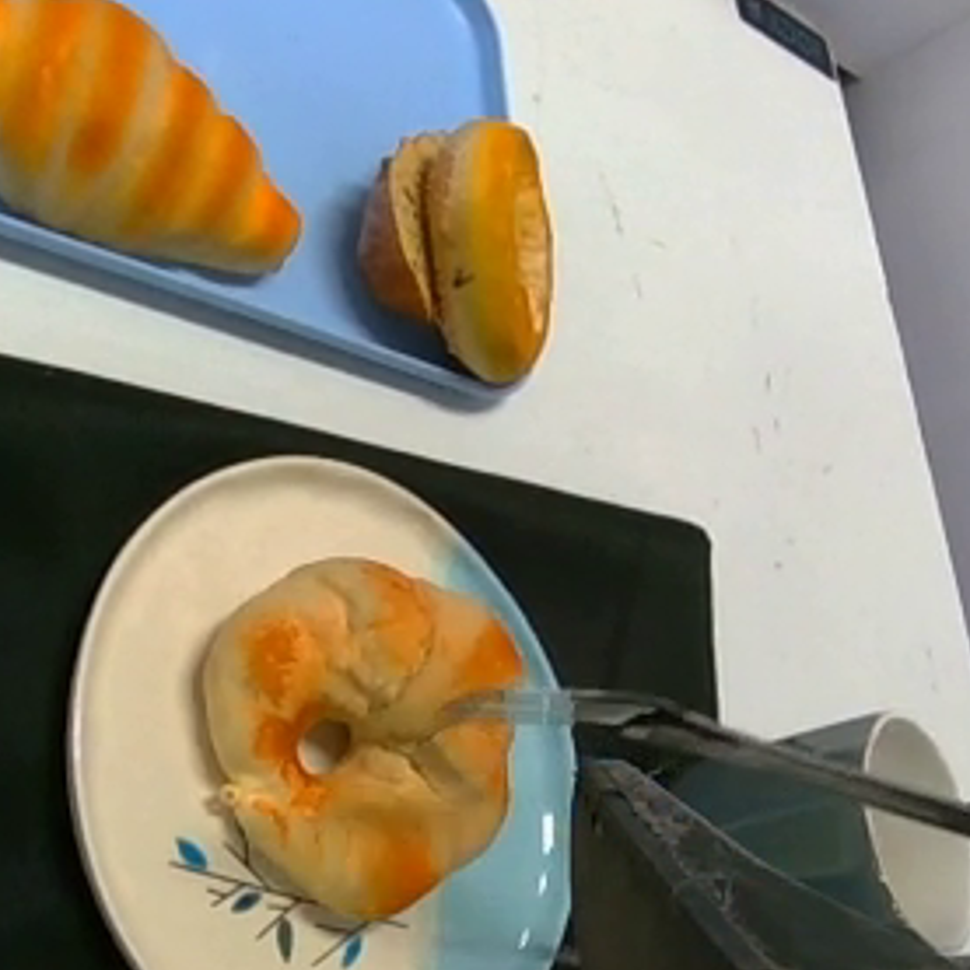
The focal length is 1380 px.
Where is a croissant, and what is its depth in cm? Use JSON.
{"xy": [54, 92], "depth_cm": 40.9}
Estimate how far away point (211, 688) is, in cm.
40.8
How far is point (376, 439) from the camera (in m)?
0.521
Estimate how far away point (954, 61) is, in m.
0.907
